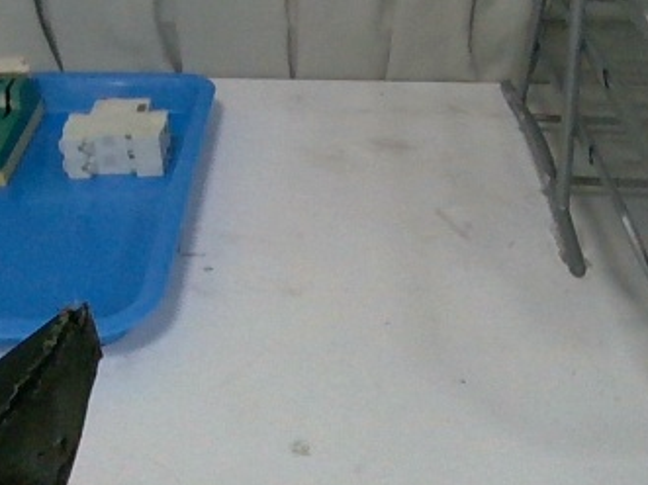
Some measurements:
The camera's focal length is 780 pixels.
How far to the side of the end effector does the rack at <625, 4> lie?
Right 6.1 inches.
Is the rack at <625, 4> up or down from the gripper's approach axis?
Down.
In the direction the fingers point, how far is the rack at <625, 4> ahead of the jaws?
About 13.3 inches.
